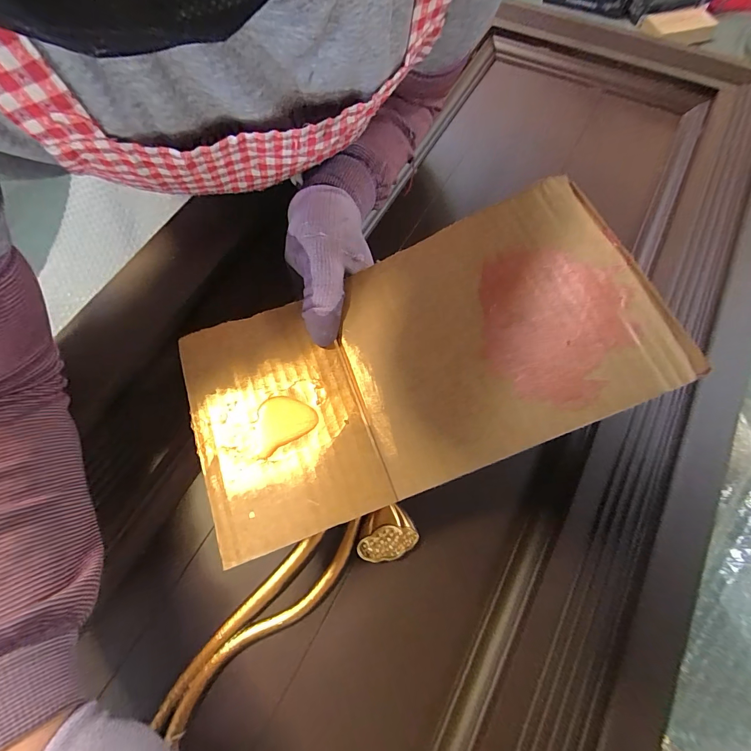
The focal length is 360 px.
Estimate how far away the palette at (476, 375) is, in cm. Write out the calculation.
Edges: (199, 465), (650, 281)
Real size: about 30.9 cm
Apparent size = sqrt((650 - 199)^2 + (465 - 281)^2) = 487 px
Depth = focal length * real size / apparent size = 360 * 30.9 / 487 = 22.8 cm
